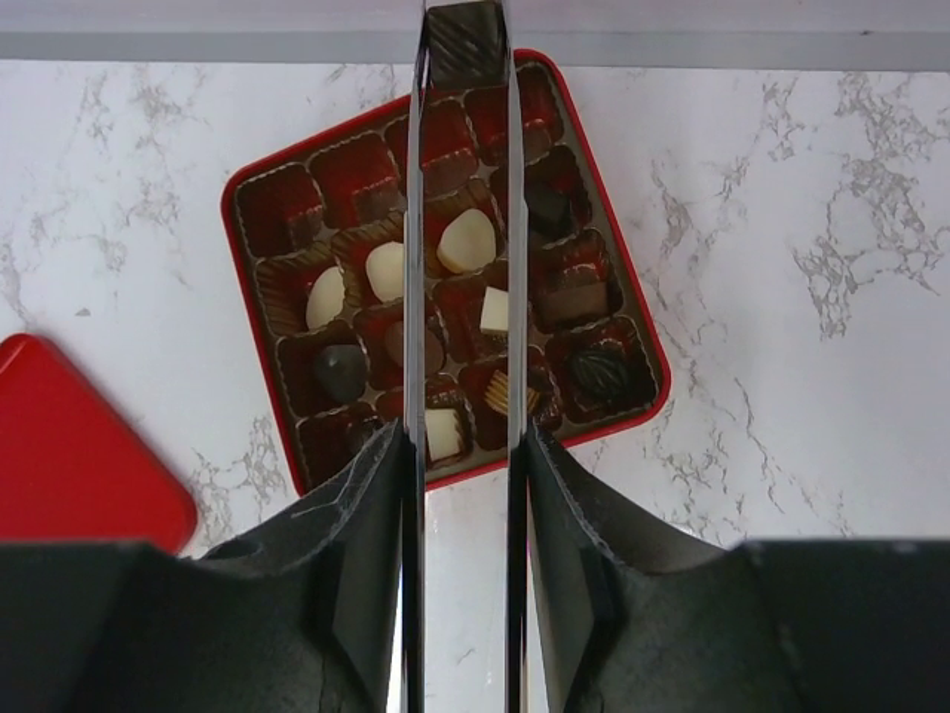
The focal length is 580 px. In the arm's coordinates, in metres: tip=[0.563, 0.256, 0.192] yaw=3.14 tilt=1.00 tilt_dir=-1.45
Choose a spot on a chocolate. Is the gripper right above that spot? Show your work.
Chocolate: at (342, 363)
Going straight down, the gripper lands at: (530, 434)
Error right in the picture ≈ -0.098 m
Error up in the picture ≈ 0.039 m
Picture right, in the arm's axes = (cos(yaw), sin(yaw)) = (cos(3.14), sin(3.14)) = (-1.000, 0.002)
Picture up, in the arm's axes = (-sin(yaw), cos(yaw)) = (-0.002, -1.000)
Move = error right × picture right + error up × picture up = -0.098 × (-1.000, 0.002) + 0.039 × (-0.002, -1.000) = (0.098, -0.039) m
New position = tip + move = (0.563, 0.256) + (0.098, -0.039) = (0.661, 0.217) m
Distance to move = √(0.098² + (-0.039)²) = 0.105 m
Lined up (within 0.02 m)? 0.105 ≥ 0.02, so no
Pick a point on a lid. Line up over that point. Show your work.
Lid: at (80, 479)
Going straight down, the gripper lands at: (530, 434)
Error right in the picture ≈ -0.288 m
Error up in the picture ≈ -0.025 m
Picture right, in the arm's axes = (cos(yaw), sin(yaw)) = (cos(3.14), sin(3.14)) = (-1.000, 0.002)
Picture up, in the arm's axes = (-sin(yaw), cos(yaw)) = (-0.002, -1.000)
Move = error right × picture right + error up × picture up = -0.288 × (-1.000, 0.002) + (-0.025) × (-0.002, -1.000) = (0.288, 0.024) m
New position = tip + move = (0.563, 0.256) + (0.288, 0.024) = (0.851, 0.280) m
Distance to move = √(0.288² + 0.024²) = 0.289 m
Lined up to begin with (within 0.02 m)? 0.289 ≥ 0.02, so no
